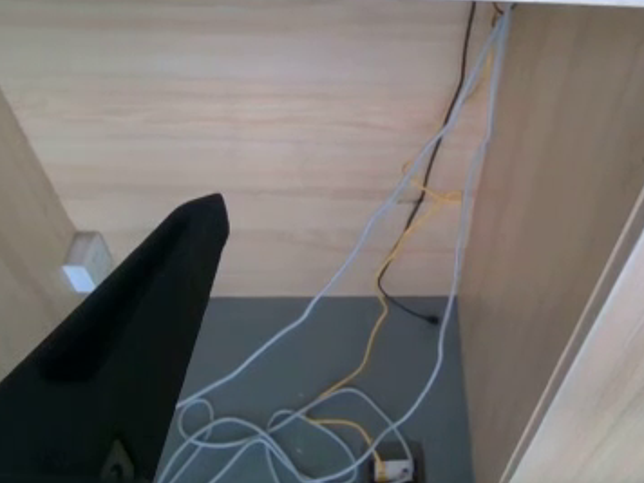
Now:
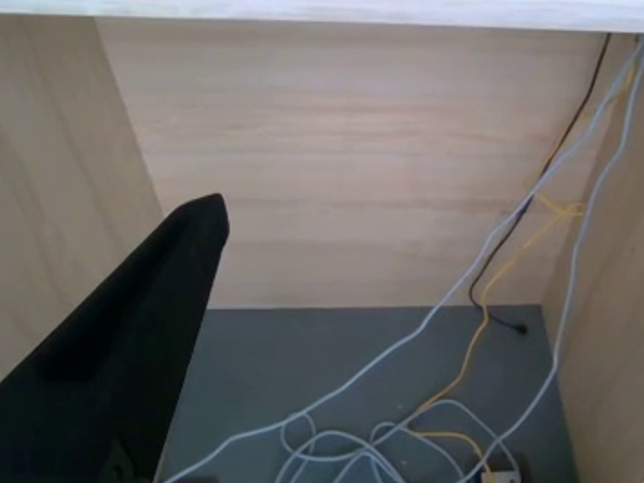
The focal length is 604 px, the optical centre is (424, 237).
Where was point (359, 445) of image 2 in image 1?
[253, 432]
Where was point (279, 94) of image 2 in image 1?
[152, 79]
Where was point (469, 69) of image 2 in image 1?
[338, 54]
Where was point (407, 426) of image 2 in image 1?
[306, 413]
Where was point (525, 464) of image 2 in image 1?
[420, 453]
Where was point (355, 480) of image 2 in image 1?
[247, 466]
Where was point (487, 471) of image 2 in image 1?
[377, 459]
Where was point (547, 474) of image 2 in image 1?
[441, 464]
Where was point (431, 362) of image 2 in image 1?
[337, 351]
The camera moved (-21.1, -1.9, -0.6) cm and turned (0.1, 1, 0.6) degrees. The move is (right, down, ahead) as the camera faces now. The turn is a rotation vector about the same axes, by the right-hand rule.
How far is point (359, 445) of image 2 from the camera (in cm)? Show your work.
Same point in image 1: (253, 432)
Lens distortion: small
Corrected for the turn = (253, 432) rotated by (-0.1, -1, -0.6) degrees = (244, 436)
Shift in x = 244 - 359 = -115 px
Pixels from centre = 244 - 424 = -180 px
Depth = (focal length * move right - pixels from centre * move ahead) / shift = (604 * (-21.1) - (-180) * (-0.6)) / (-115) = (-12744.4 - 108) / (-115) = -12852.4 / (-115) = 111.8 cm
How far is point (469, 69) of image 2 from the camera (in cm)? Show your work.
Same point in image 1: (338, 54)
Lens distortion: small
Corrected for the turn = (338, 54) rotated by (-0.1, -1, -0.6) degrees = (325, 56)
Shift in x = 325 - 469 = -144 px
Pixels from centre = 325 - 424 = -99 px
Depth = (focal length * move right - pixels from centre * move ahead) / shift = (604 * (-21.1) - (-99) * (-0.6)) / (-144) = (-12744.4 - 59.4) / (-144) = -12803.8 / (-144) = 88.9 cm
